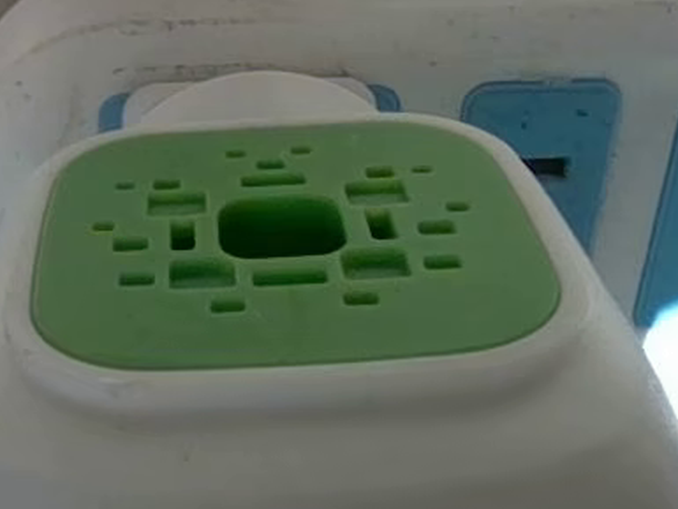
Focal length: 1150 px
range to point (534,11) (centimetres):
14.4
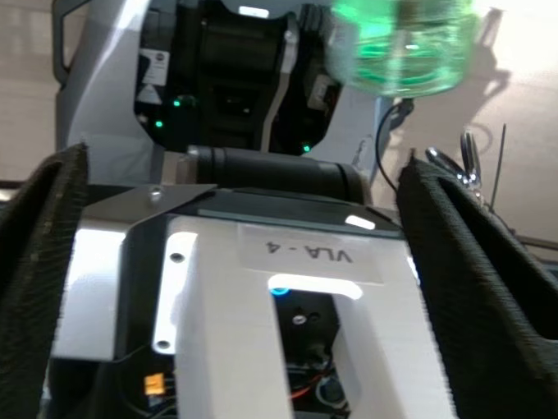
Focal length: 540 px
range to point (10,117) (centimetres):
113.5
